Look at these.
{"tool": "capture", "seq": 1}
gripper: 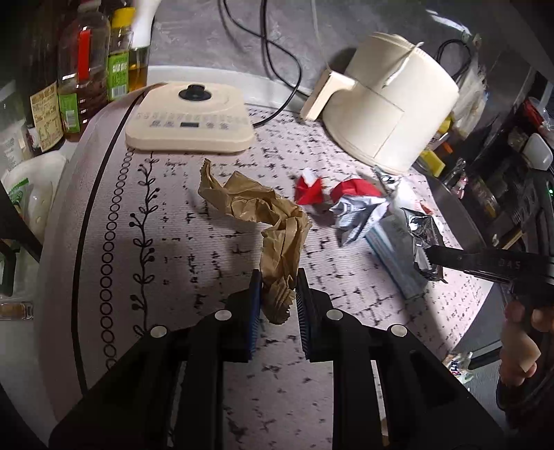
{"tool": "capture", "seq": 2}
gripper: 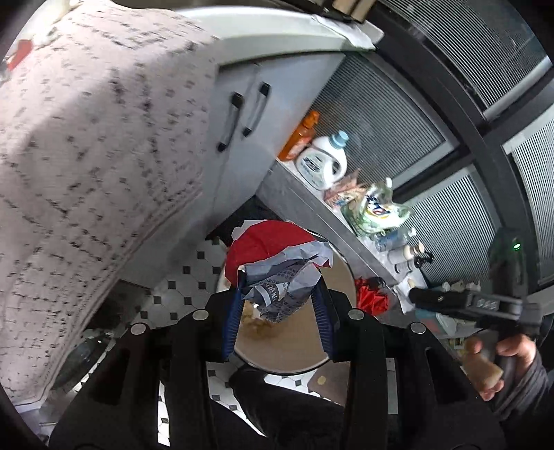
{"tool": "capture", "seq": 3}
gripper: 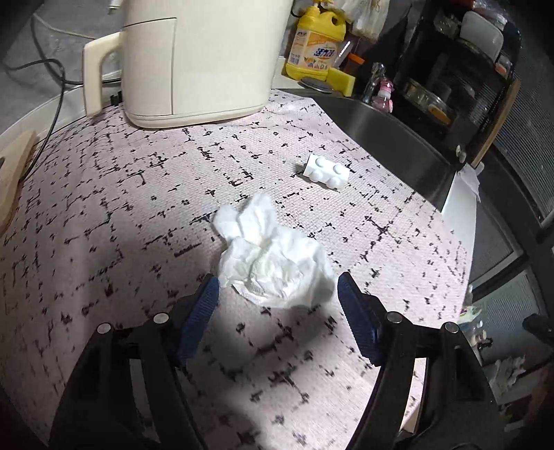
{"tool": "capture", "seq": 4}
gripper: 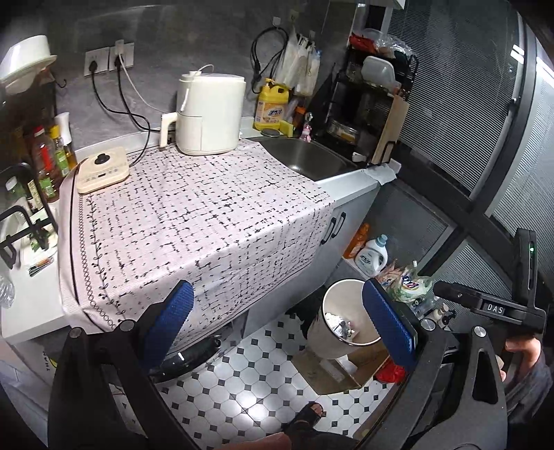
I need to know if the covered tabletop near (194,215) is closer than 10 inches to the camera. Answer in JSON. {"result": false}
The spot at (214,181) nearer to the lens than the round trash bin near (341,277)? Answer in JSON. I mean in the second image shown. {"result": false}
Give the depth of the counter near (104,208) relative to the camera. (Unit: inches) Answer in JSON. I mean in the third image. {"result_in": 5.3}
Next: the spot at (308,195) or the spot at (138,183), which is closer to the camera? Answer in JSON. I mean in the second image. {"result": "spot at (138,183)"}
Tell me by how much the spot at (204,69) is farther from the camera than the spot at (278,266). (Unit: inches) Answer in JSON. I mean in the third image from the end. {"result_in": 1.4}
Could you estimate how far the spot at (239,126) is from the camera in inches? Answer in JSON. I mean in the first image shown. {"result_in": 10.1}
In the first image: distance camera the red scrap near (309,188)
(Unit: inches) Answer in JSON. {"result_in": 9.1}
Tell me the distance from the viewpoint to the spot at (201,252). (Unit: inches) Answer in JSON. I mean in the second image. {"result_in": 37.3}
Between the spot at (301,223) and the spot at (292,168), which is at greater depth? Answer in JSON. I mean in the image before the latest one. {"result": "spot at (292,168)"}
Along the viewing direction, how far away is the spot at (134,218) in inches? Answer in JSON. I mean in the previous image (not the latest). {"result_in": 5.4}
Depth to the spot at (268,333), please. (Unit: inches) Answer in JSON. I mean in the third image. {"result_in": 4.5}
